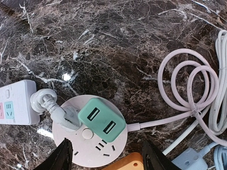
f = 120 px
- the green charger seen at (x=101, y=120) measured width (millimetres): 26
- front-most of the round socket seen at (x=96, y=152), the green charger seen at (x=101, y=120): green charger
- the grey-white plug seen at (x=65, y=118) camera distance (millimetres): 124
